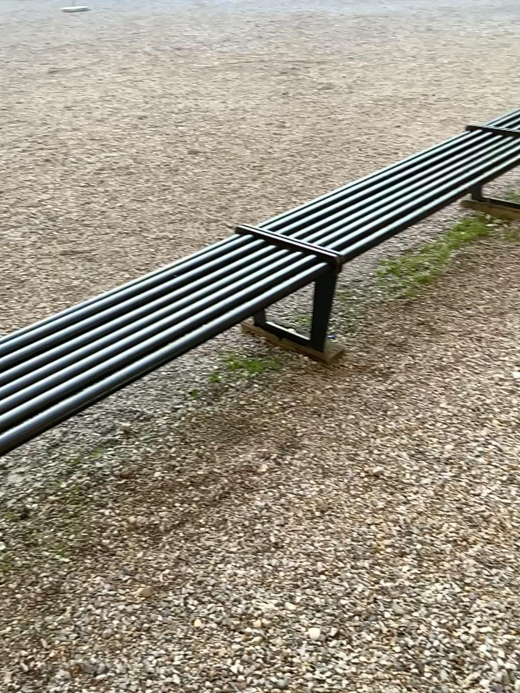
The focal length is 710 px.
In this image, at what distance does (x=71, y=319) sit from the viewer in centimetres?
238

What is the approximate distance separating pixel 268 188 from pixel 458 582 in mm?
3297

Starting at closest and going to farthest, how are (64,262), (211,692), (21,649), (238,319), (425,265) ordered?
(211,692) < (21,649) < (238,319) < (425,265) < (64,262)

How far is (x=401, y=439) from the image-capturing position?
2475mm

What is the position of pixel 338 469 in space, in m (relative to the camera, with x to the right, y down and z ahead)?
(0.26, 0.40, 2.35)

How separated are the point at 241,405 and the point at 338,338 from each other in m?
0.61

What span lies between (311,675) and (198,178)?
3.76 meters

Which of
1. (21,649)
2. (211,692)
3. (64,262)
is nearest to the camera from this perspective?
(211,692)

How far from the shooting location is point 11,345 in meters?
2.19

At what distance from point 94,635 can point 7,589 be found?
32 cm

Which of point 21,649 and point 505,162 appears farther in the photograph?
point 505,162

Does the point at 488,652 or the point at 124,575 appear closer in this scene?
the point at 488,652

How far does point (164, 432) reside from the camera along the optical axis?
256 cm

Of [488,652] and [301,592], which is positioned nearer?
[488,652]

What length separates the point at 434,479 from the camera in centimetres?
229

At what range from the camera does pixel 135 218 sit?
4406mm

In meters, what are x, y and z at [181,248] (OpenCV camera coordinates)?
(-0.46, -0.57, 4.08)

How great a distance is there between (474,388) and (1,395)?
5.59 ft

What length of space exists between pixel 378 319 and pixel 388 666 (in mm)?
1750

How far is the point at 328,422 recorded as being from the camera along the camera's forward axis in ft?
8.46

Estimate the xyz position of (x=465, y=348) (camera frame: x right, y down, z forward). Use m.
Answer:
(0.86, 0.01, 2.95)

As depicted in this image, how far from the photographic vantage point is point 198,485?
2.31 m

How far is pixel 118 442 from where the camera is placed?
251 centimetres
